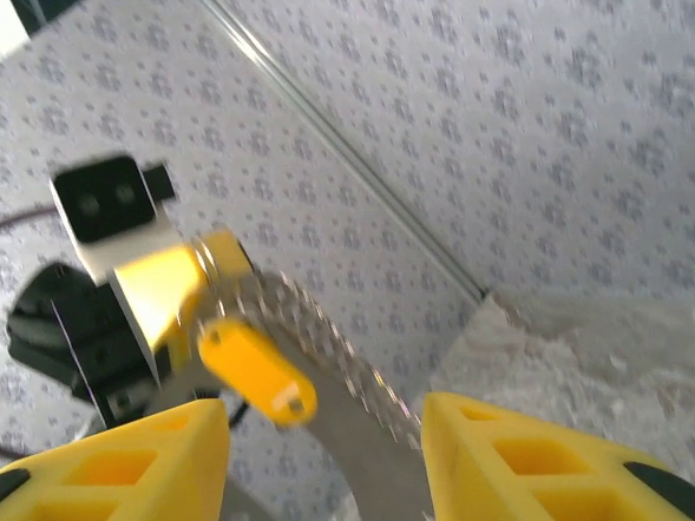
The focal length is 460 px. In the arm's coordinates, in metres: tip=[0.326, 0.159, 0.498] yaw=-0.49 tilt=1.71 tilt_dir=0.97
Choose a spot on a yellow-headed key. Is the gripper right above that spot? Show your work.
Yellow-headed key: pixel (260, 374)
Going straight down, the gripper lands: below the picture
Error right in the picture ~ -0.036 m
Error up in the picture ~ 0.066 m
Picture right, in the arm's axes = (cos(yaw), sin(yaw)) = (cos(-0.49), sin(-0.49)) = (0.882, -0.471)
Picture up, in the arm's axes = (-sin(yaw), cos(yaw)) = (0.471, 0.882)
Move = error right * picture right + error up * picture up = -0.036 * (0.882, -0.471) + 0.066 * (0.471, 0.882) = (-0.001, 0.075) m
Target = tip + move = (0.326, 0.159) + (-0.001, 0.075) = (0.325, 0.234) m
Distance to move = sqrt((-0.001)**2 + 0.075**2) = 0.075 m
Lined up (within 0.02 m)? 0.075 >= 0.02, so no
